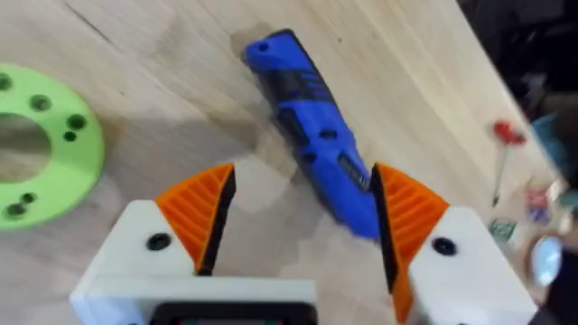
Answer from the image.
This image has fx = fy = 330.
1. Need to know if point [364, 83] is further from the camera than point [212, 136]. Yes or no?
Yes
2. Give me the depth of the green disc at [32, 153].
The camera's distance to the green disc at [32, 153] comes out to 19.5 cm.
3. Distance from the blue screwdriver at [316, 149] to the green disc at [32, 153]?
A string stretched from the green disc at [32, 153] to the blue screwdriver at [316, 149] would measure 18.6 cm.
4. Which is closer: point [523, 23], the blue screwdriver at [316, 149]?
When point [523, 23] and the blue screwdriver at [316, 149] are compared by distance to the camera, the closer is the blue screwdriver at [316, 149].
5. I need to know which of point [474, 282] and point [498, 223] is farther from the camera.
In this photo, of point [474, 282] and point [498, 223], the more distant one is point [498, 223].
